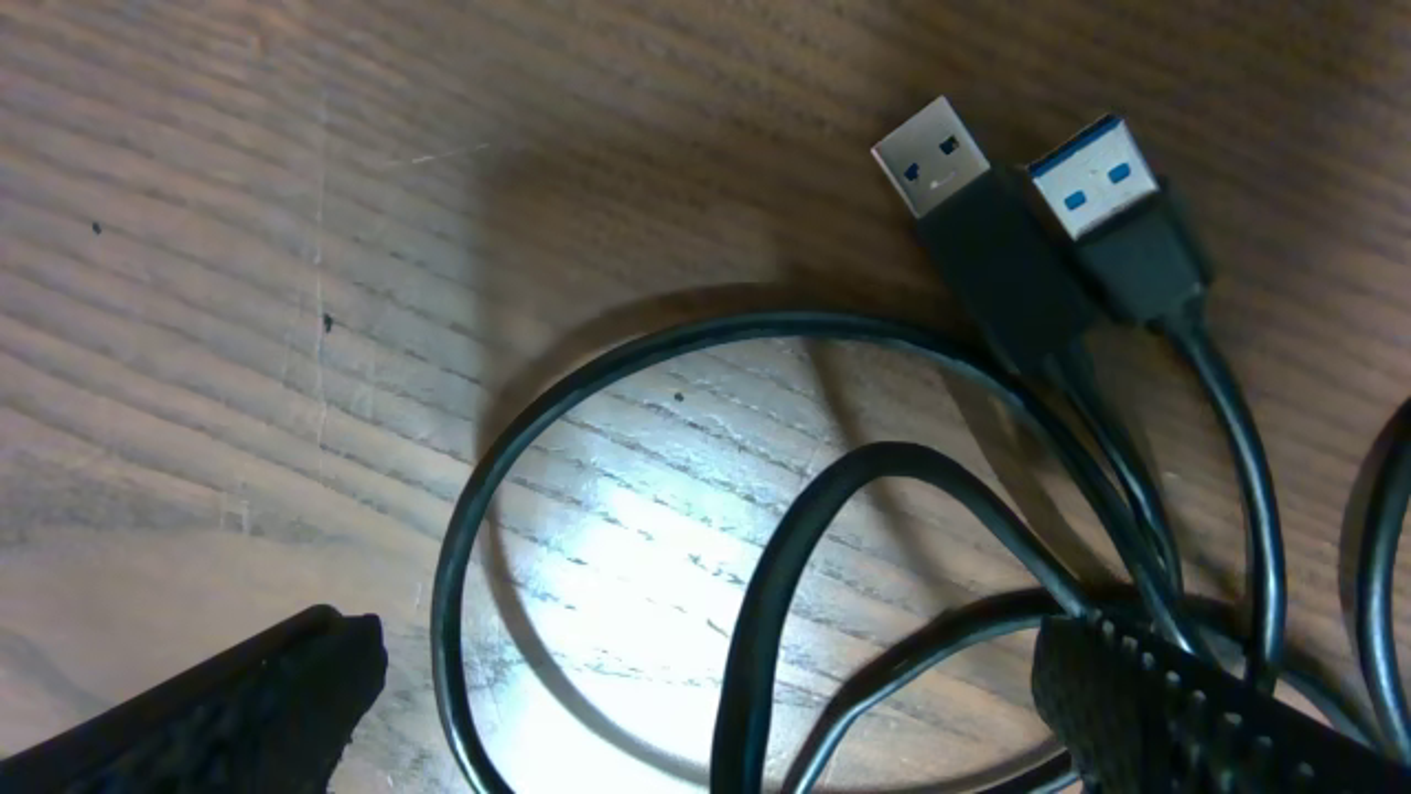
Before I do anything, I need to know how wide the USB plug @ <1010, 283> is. 14 millimeters
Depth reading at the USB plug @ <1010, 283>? 103 millimeters
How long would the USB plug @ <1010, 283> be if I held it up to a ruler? 40 millimeters
